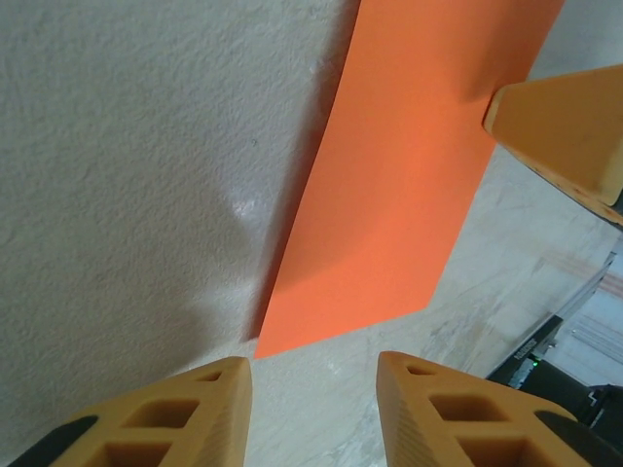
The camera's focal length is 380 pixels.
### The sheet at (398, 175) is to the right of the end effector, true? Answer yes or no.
Yes.

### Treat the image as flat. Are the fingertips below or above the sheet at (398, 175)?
Below.

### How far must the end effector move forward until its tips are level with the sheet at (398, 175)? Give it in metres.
0.044

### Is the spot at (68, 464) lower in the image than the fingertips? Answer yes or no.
Yes.

